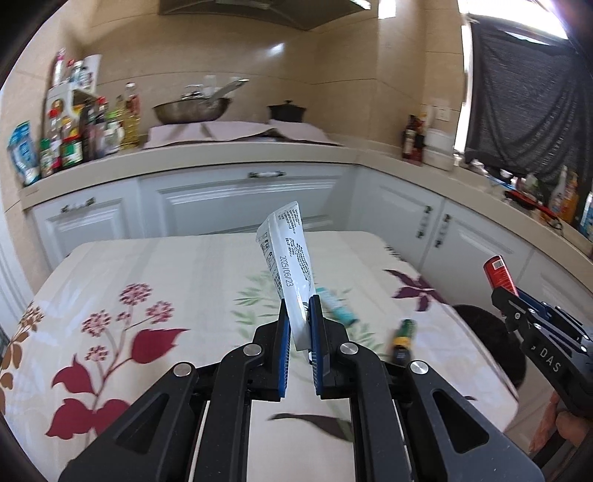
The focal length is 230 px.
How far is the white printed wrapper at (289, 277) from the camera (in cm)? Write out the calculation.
True size ≈ 2.1 cm
Edges: (274, 281), (312, 273)
Size in the image = √((312 − 274)² + (281 − 273)²) = 39 px
Depth = focal length × true size / size in the image = 230 × 2.1 / 39 = 12.4 cm
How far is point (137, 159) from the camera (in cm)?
44.2
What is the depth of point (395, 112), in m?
0.93
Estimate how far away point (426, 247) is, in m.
0.70
